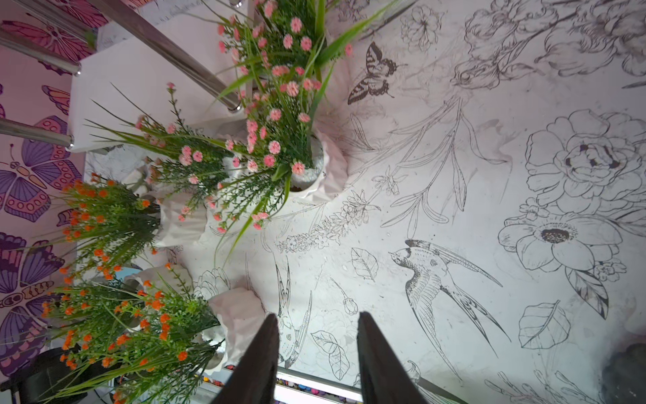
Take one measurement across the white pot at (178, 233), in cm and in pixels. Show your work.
True size ≈ 7.7 cm
Edge pixels: (160, 218), (205, 225)
Apparent size = √((205 - 160)² + (225 - 218)²) = 46 px
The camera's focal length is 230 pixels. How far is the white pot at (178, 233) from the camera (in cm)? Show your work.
Depth = focal length × true size / apparent size = 230 × 7.7 / 46 = 38.5 cm
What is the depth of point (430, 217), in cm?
29.1
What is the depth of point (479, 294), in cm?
26.5
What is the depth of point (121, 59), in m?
0.470
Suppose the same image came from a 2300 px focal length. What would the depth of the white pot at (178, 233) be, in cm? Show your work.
Depth = focal length × true size / apparent size = 2300 × 7.7 / 46 = 385.0 cm
